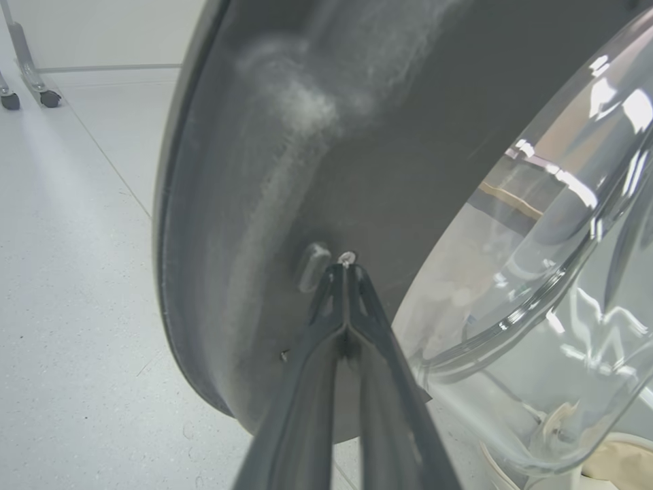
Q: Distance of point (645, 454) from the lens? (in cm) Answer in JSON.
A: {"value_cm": 37.8}
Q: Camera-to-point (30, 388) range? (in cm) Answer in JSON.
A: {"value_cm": 53.7}
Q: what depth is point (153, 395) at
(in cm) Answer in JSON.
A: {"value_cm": 56.2}
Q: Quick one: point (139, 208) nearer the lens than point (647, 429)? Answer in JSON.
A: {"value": false}
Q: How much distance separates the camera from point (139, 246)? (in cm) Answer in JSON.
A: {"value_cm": 79.7}
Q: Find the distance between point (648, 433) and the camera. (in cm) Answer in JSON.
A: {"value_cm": 40.2}
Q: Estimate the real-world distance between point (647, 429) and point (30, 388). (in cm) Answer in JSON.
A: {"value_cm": 90.9}
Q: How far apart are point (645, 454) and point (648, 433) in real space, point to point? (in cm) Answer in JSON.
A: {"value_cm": 4.1}
